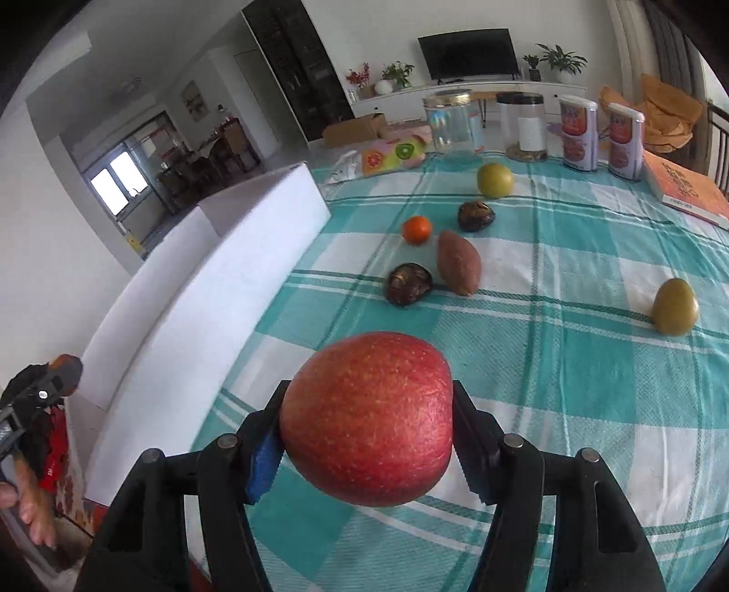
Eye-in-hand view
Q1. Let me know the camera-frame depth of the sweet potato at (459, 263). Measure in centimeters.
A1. 22.1 centimeters.

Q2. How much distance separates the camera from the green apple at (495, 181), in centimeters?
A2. 29.2 centimeters.

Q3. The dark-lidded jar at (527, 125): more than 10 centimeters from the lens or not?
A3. Yep.

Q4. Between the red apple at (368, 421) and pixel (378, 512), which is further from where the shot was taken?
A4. Pixel (378, 512).

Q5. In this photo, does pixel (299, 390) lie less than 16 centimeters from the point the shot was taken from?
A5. Yep.

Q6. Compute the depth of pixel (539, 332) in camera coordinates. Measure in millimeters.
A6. 189 millimeters.

